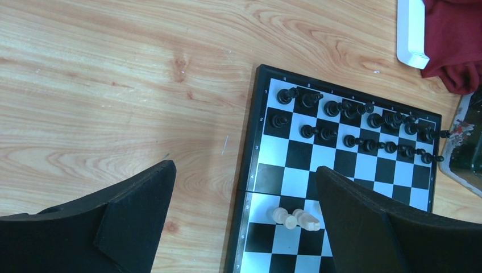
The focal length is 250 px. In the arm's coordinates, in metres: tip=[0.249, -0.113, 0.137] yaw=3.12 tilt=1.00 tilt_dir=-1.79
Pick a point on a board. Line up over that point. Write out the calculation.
Board: at (283, 156)
Where the gripper would land: (212, 165)
Error right in the image ≈ 0.078 m
Error up in the image ≈ 0.012 m
Image right, in the arm's axes = (cos(yaw), sin(yaw)) = (cos(3.12), sin(3.12)) = (-1.000, 0.022)
Image up, in the arm's axes = (-sin(yaw), cos(yaw)) = (-0.022, -1.000)
Move = error right · image right + error up · image up = 0.078 · (-1.000, 0.022) + 0.012 · (-0.022, -1.000) = (-0.078, -0.010) m
New position = tip + move = (0.249, -0.113) + (-0.078, -0.010) = (0.171, -0.123) m
Length of the move = √((-0.078)² + (-0.010)²) = 0.079 m
Lined up before the move (within 0.02 m)? 0.079 ≥ 0.02, so no
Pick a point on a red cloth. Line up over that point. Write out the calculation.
Red cloth: at (452, 15)
Where the gripper would land: (212, 165)
Error right in the image ≈ 0.313 m
Error up in the image ≈ 0.208 m
Image right, in the arm's axes = (cos(yaw), sin(yaw)) = (cos(3.12), sin(3.12)) = (-1.000, 0.022)
Image up, in the arm's axes = (-sin(yaw), cos(yaw)) = (-0.022, -1.000)
Move = error right · image right + error up · image up = 0.313 · (-1.000, 0.022) + 0.208 · (-0.022, -1.000) = (-0.318, -0.201) m
New position = tip + move = (0.249, -0.113) + (-0.318, -0.201) = (-0.069, -0.314) m
Length of the move = √((-0.318)² + (-0.201)²) = 0.376 m
Lined up before the move (within 0.02 m)? 0.376 ≥ 0.02, so no
